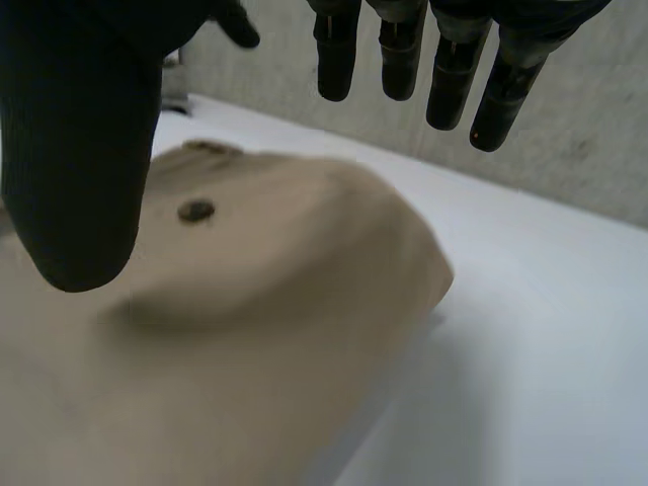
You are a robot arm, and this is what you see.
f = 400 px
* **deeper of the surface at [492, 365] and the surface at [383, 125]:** surface at [383, 125]
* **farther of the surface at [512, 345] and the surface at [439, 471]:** surface at [512, 345]
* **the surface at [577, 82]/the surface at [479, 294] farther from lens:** surface at [577, 82]
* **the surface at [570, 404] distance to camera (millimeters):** 202
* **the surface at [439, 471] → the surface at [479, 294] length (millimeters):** 150
